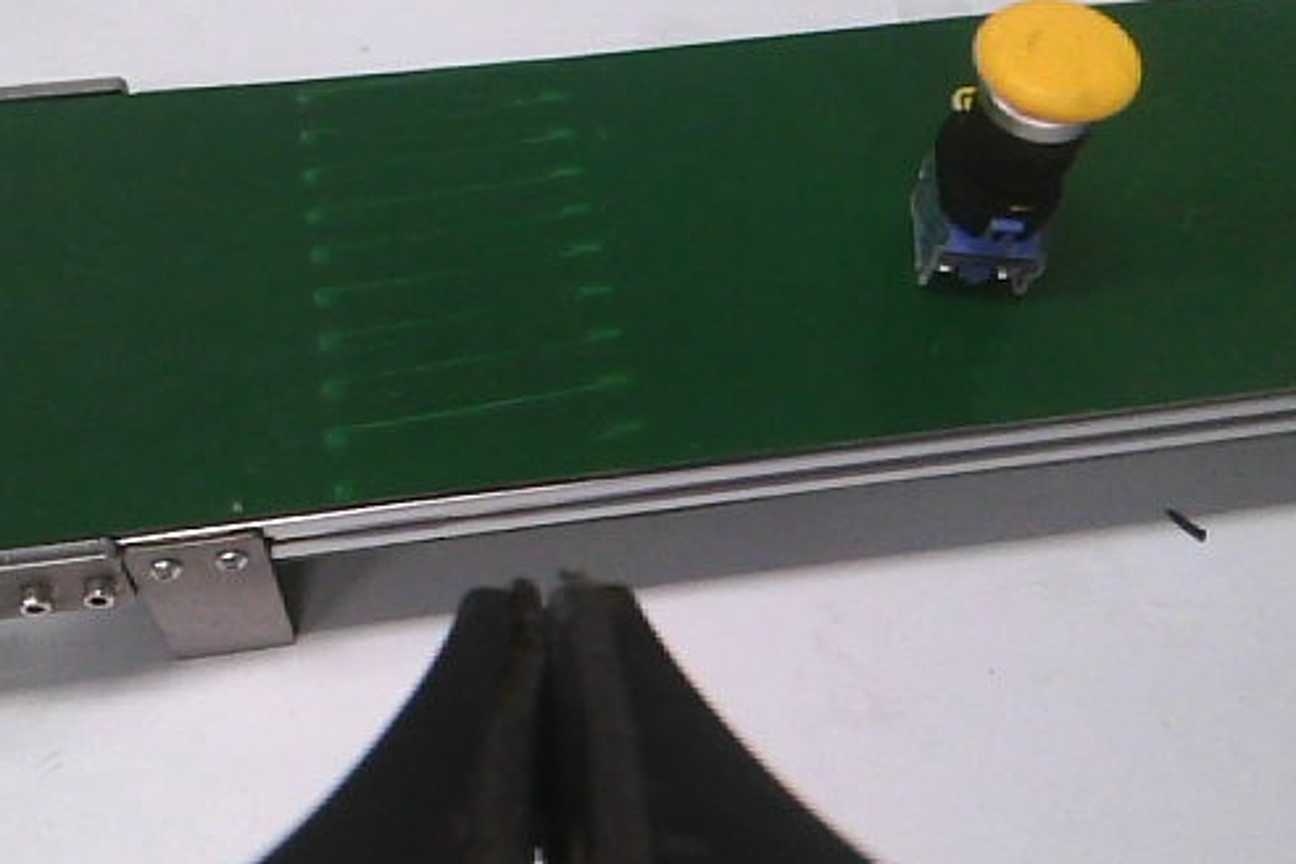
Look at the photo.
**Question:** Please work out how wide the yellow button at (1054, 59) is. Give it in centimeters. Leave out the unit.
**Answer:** 3.7

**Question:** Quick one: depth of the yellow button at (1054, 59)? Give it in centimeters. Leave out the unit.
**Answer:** 30.6

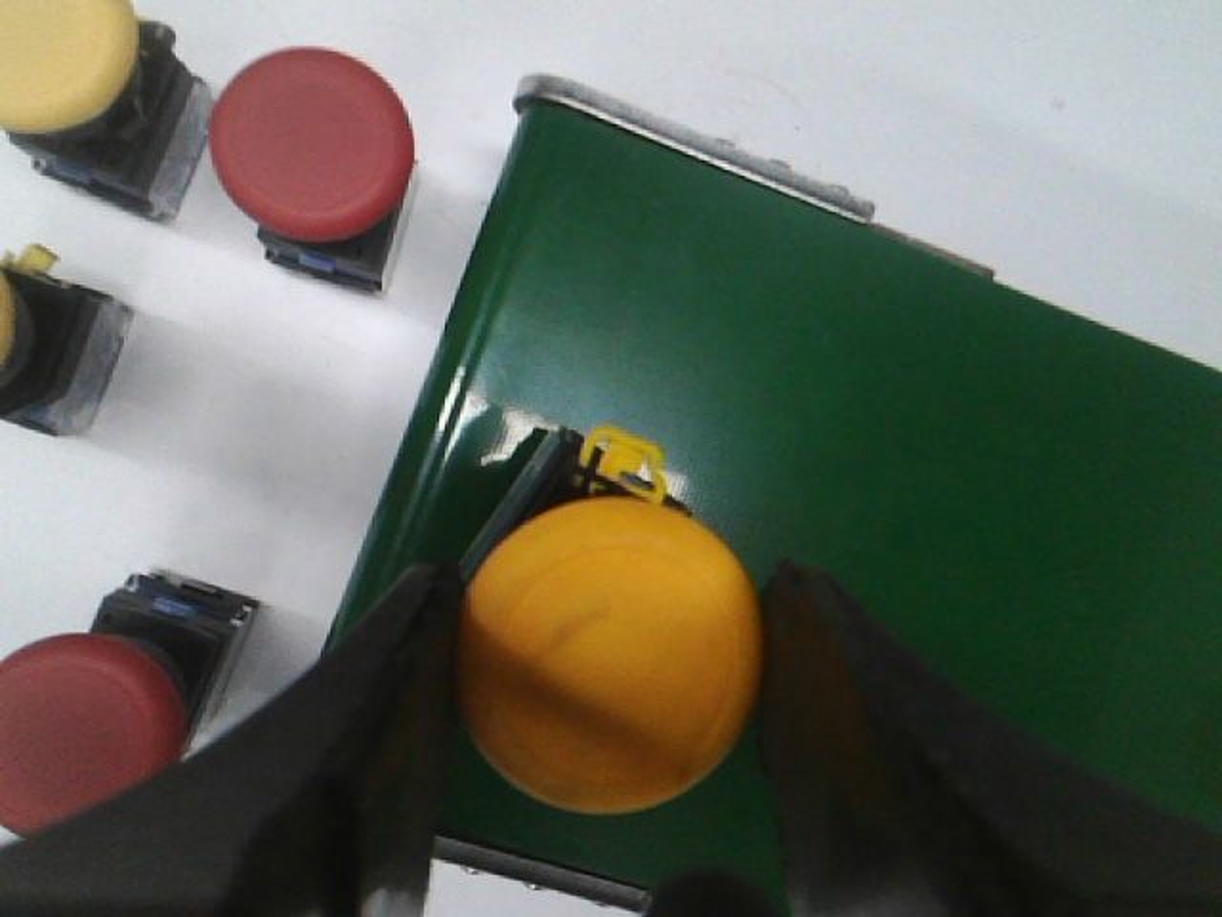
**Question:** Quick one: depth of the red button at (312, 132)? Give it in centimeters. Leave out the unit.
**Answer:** 18.3

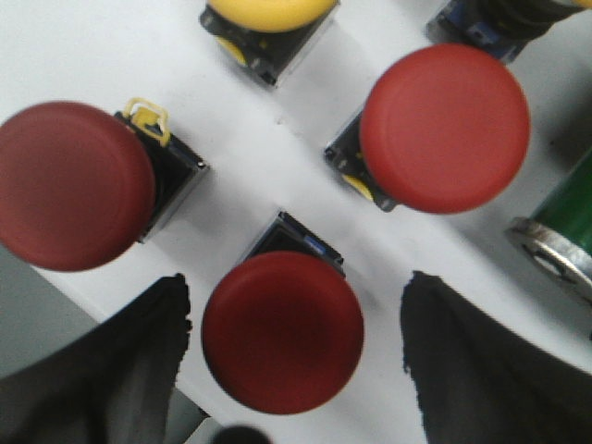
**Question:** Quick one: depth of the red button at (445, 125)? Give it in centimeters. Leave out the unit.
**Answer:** 10.2

